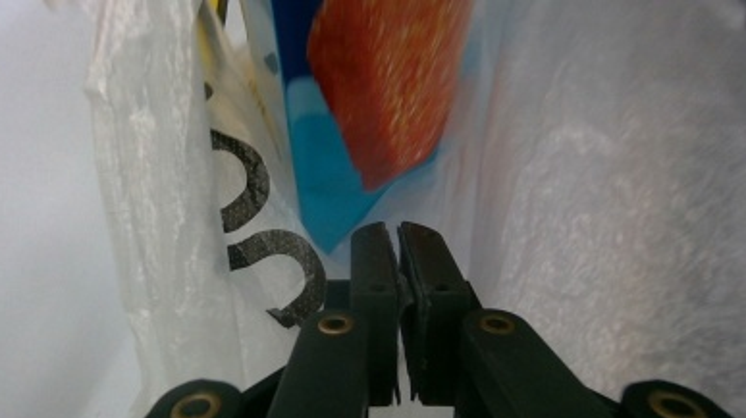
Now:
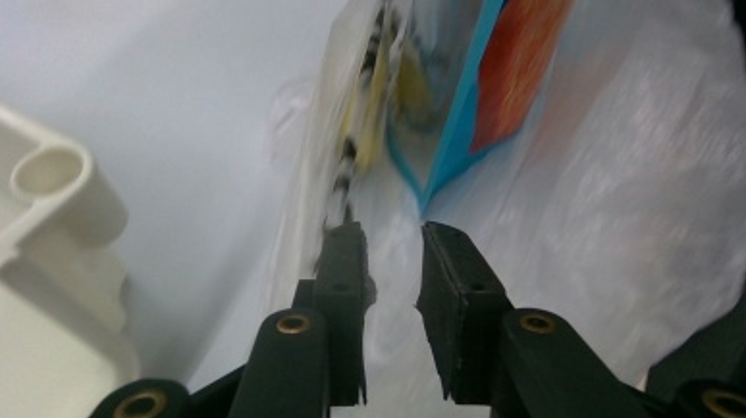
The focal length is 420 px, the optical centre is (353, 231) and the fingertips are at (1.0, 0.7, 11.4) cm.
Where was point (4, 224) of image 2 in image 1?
out of view
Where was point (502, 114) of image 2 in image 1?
[395, 142]
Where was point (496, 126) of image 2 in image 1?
[392, 156]
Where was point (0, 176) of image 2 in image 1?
out of view
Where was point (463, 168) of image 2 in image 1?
[366, 208]
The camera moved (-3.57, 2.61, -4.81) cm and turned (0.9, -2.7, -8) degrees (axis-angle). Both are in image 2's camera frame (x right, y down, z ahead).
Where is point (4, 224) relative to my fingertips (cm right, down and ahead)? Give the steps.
Match in image 1: out of view, so can't triangulate
Depth by eye ≈ 18.3 cm
Right of the camera ≈ -15.4 cm
Down from the camera ≈ -0.3 cm
From the fingertips = (right, down, depth) − fingertips = (-15.4, -0.3, 18.3) − (1.0, 0.7, 11.4) = (-16.4, -1.0, 6.9) cm
Between the fingers? no
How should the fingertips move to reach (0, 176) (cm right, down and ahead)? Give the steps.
Match in image 1: out of view, so can't triangulate
Depth by eye ≈ 16.3 cm
Right of the camera = (x − centre x) × depth ÷ focal length = (0 − 353) × 16.3 ÷ 420 = -13.7 cm
Down from the camera = (y − centre y) × depth ÷ focal length = (176 − 231) × 16.3 ÷ 420 = -2.1 cm
From the fingertips = (right, down, depth) − fingertips = (-13.7, -2.1, 16.3) − (1.0, 0.7, 11.4) = (-14.7, -2.8, 4.9) cm
Between the fingers? no
